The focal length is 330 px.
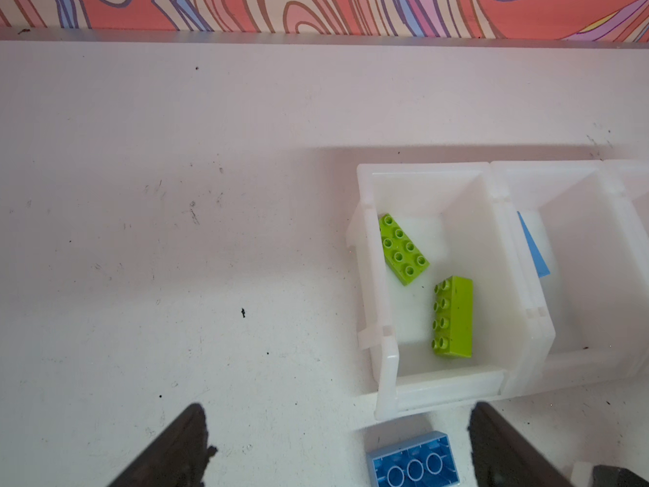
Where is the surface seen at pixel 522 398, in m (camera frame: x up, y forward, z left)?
(-0.134, 0.295, -0.183)

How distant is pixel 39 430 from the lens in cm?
24.8

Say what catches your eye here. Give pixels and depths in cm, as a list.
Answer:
- lone upside-down blue lego (415,470): 25.1 cm

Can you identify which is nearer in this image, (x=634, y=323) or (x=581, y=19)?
(x=634, y=323)

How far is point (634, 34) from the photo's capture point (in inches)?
20.59

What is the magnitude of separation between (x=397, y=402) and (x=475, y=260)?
0.137m

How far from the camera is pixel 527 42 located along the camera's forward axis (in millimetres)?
480

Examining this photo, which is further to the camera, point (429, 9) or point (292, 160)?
point (429, 9)

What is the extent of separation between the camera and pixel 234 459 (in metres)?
0.255

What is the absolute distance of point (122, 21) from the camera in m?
0.395

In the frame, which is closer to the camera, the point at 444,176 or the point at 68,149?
the point at 444,176

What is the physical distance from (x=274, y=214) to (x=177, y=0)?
0.273 meters

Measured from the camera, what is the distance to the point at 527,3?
44.9 centimetres

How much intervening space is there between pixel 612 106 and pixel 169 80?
59.0 centimetres

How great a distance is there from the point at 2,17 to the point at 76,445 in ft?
1.410

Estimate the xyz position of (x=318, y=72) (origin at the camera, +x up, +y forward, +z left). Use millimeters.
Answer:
(196, 397, 6)

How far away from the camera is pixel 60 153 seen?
12.65 inches

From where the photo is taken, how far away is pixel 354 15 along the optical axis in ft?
1.406
